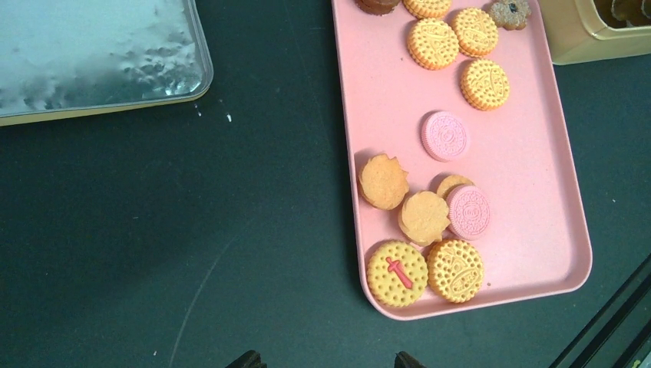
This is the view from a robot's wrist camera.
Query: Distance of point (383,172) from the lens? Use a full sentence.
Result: Along the camera's viewing axis, point (383,172) is 9.8 inches out.
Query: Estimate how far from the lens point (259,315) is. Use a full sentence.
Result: In this image, the depth of point (259,315) is roughly 8.9 inches.
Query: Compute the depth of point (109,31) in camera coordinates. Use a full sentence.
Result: Point (109,31) is at a depth of 9.0 inches.
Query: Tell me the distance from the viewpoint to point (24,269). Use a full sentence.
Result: From where the picture was taken, point (24,269) is about 7.7 inches away.
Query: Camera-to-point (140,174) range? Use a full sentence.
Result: Relative to the camera, point (140,174) sits at a depth of 8.7 inches.
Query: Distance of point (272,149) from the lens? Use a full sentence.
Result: Looking through the camera, point (272,149) is about 9.8 inches away.
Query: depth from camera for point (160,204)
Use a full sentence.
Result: The camera's distance to point (160,204) comes out to 8.7 inches.
